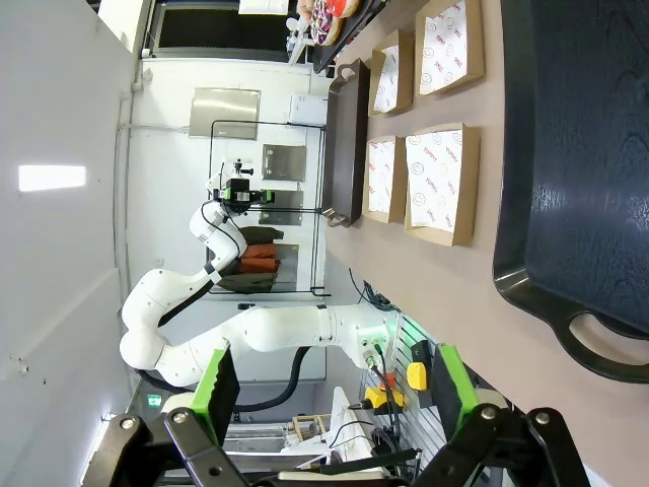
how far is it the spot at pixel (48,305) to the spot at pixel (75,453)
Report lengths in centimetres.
129.3 cm.
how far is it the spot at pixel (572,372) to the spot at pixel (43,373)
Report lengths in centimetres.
294.6 cm.
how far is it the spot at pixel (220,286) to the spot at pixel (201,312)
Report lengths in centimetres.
45.8 cm.
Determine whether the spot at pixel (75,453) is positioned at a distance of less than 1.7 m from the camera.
No.
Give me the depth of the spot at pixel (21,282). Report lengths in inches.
71.7 in.
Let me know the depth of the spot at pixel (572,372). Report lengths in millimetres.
254 mm.
